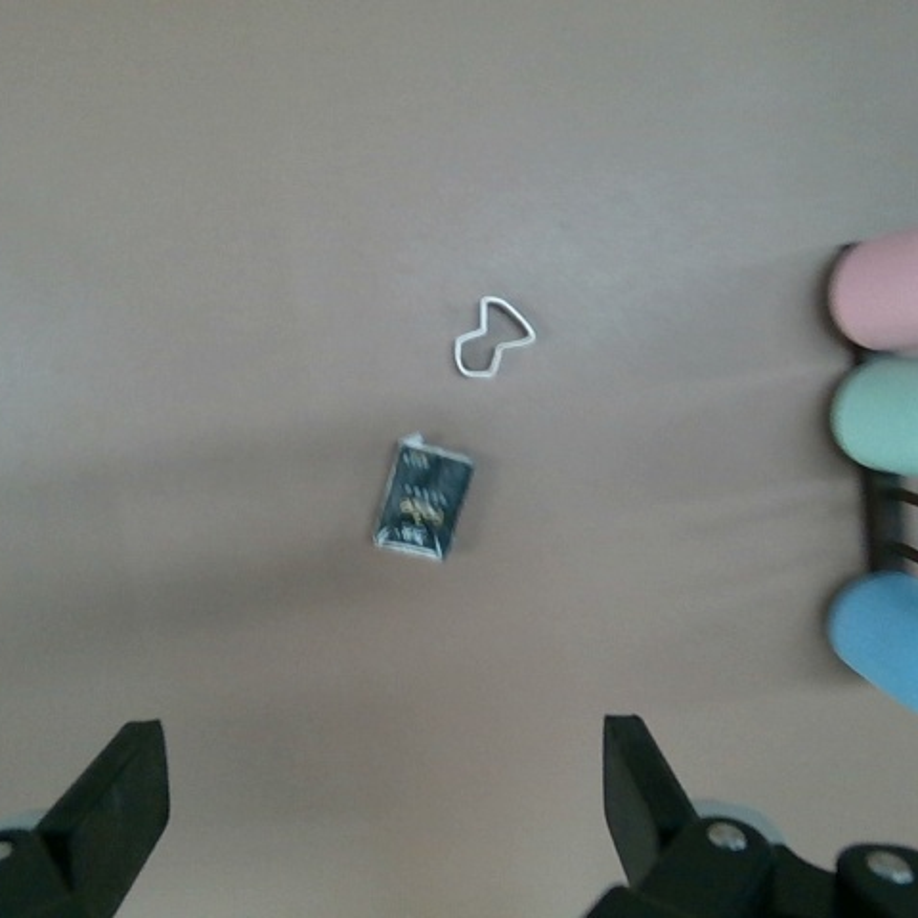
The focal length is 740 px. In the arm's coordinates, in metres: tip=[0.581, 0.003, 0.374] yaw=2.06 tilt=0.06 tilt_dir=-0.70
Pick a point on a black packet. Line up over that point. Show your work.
Black packet: pixel (427, 482)
Spot straight below the gripper: (442, 475)
Gap right in the image ~ -0.010 m
Gap up in the image ~ -0.005 m
Image right, in the arm's axes = (cos(yaw), sin(yaw)) = (cos(2.06), sin(2.06)) = (-0.470, 0.883)
Image up, in the arm's axes = (-sin(yaw), cos(yaw)) = (-0.883, -0.470)
Move = gap right * image right + gap up * image up = -0.010 * (-0.470, 0.883) + (-0.005) * (-0.883, -0.470) = (0.009, -0.006) m
New position = tip + move = (0.581, 0.003) + (0.009, -0.006) = (0.590, -0.003) m
Distance to move = sqrt(0.009**2 + (-0.006)**2) = 0.011 m
Lined up before moving (within 0.02 m)? 0.011 < 0.02, so yes
